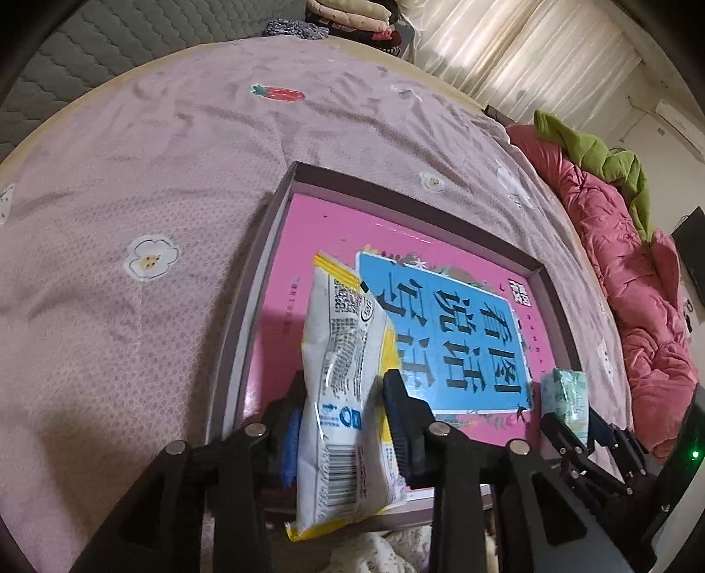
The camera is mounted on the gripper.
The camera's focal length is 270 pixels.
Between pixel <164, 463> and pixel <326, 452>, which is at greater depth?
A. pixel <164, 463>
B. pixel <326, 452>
B
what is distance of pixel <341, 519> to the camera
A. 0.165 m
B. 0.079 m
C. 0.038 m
B
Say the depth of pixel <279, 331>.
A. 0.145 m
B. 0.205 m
A
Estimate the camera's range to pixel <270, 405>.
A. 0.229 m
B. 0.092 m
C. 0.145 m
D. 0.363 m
B
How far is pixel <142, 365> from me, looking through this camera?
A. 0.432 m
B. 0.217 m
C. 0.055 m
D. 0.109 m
D
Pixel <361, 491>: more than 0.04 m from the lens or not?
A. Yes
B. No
A
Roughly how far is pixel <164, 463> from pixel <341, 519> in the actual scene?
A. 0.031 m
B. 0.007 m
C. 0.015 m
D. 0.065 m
D
